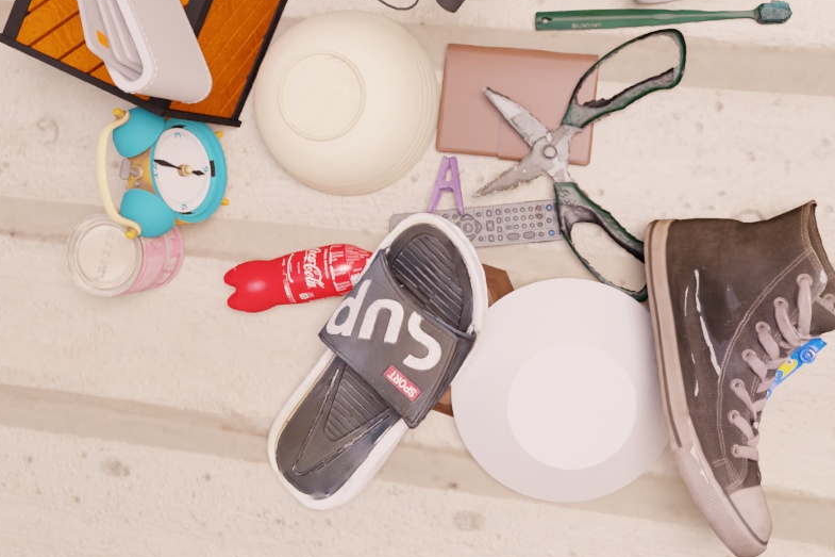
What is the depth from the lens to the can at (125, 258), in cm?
78.5
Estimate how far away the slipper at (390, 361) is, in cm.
73.1
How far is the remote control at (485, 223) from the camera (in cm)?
76.3
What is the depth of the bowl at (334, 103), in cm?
75.3
